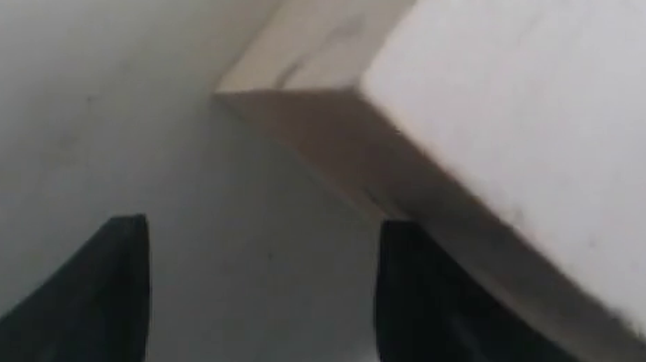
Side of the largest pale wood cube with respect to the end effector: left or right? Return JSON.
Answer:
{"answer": "right"}
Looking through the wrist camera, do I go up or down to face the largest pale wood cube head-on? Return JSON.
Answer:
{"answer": "up"}
